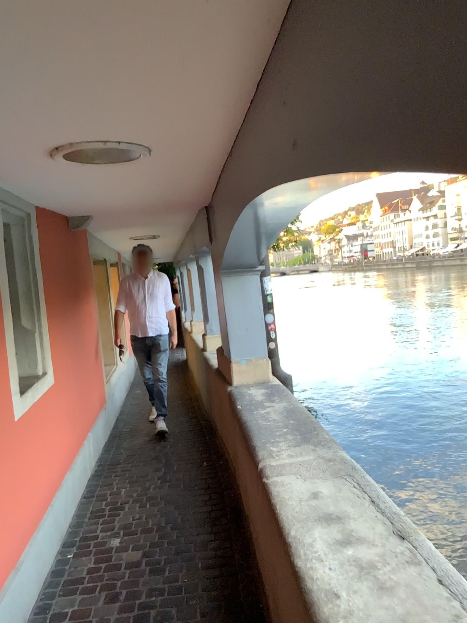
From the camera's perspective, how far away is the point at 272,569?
75.3 inches

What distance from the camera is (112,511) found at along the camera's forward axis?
3418mm

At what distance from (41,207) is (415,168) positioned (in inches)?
122

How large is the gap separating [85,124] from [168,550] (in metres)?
2.29

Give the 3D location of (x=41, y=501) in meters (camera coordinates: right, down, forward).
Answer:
(-1.06, 1.09, 2.86)

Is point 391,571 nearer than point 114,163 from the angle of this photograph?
Yes

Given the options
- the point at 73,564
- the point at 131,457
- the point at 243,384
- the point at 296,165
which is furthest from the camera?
the point at 131,457

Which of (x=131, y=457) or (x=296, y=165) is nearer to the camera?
(x=296, y=165)

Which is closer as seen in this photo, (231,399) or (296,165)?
(296,165)

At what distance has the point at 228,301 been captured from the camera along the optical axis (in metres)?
3.88

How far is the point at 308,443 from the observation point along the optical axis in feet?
8.14

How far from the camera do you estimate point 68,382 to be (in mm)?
3646

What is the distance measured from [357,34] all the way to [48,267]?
3154mm

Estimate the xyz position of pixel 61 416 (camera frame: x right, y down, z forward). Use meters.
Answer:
(-1.12, 0.73, 3.40)

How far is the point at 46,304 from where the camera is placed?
3.38m

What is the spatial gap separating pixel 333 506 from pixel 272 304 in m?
2.47

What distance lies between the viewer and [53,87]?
51.7 inches

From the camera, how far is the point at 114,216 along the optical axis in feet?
13.6

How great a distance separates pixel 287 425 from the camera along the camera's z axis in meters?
2.79

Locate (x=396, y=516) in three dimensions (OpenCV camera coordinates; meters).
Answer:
(0.54, 0.69, 1.70)

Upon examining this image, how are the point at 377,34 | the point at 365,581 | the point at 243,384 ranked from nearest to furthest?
the point at 377,34, the point at 365,581, the point at 243,384

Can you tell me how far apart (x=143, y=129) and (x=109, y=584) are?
219 centimetres

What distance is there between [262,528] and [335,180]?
1.57 metres
